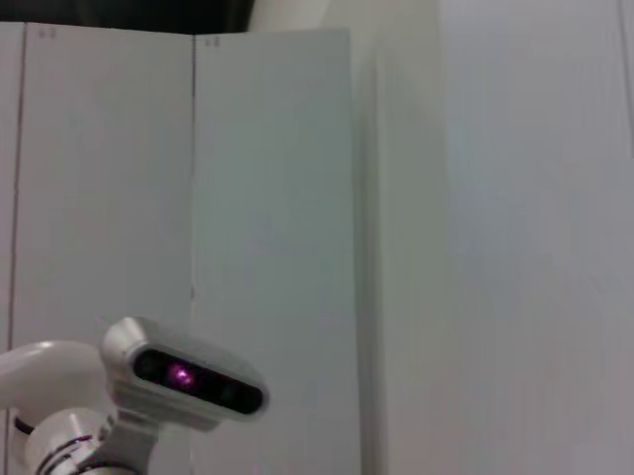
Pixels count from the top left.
Check whether the distance from the camera to the spot at pixel (359,375) is below 280 centimeters.
[1] No
[2] Yes
Answer: [2] Yes
Which of the spot at pixel (603,56) and the spot at pixel (429,170) is the camera farther from?
[1] the spot at pixel (429,170)
[2] the spot at pixel (603,56)
Answer: [1] the spot at pixel (429,170)
What's the 3D distance the spot at pixel (148,229) to the spot at pixel (603,56)?
[1] 174.7 centimeters
[2] 83.1 centimeters
Answer: [2] 83.1 centimeters
Please give distance of the spot at pixel (359,375) from the spot at pixel (167,267).
[1] 23.3 centimeters
[2] 40.6 centimeters
Answer: [2] 40.6 centimeters
